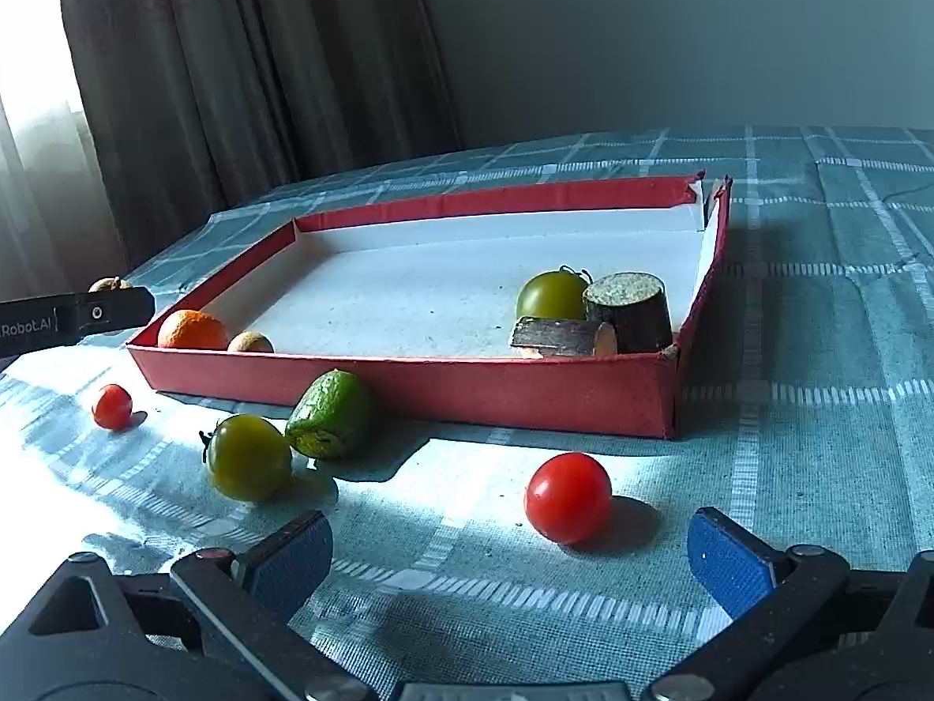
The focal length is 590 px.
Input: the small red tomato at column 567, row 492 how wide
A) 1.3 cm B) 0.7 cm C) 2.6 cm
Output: C
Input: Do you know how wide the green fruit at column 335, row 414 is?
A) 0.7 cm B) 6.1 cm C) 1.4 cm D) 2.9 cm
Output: D
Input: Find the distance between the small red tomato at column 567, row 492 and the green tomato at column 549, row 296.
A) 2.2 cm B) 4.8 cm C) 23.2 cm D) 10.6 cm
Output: D
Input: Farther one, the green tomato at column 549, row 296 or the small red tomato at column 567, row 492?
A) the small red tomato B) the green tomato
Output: B
